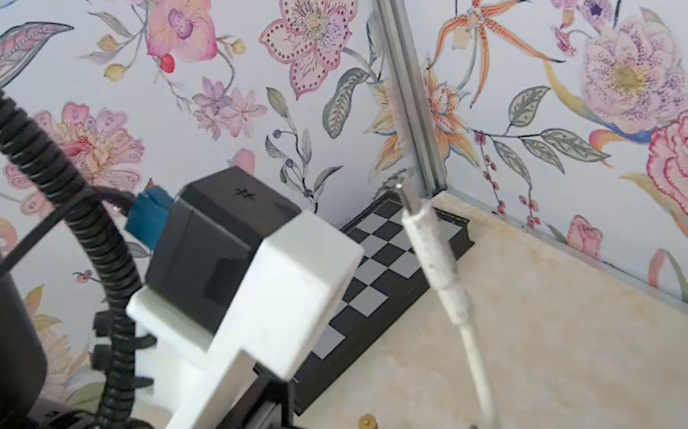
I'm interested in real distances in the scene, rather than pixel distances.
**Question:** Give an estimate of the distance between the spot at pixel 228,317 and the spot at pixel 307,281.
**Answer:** The distance is about 2.3cm.

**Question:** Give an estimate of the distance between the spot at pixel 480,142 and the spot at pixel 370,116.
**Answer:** The distance is about 17.0cm.

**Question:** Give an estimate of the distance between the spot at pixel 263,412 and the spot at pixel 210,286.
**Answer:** The distance is about 5.8cm.

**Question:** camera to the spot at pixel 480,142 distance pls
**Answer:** That's 78.9cm.

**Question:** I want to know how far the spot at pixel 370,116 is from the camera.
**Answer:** Depth: 84.2cm.

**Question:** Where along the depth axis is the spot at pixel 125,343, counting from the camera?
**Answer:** The camera is 15.4cm from the spot at pixel 125,343.

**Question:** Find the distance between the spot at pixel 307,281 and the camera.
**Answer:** It's 12.2cm away.

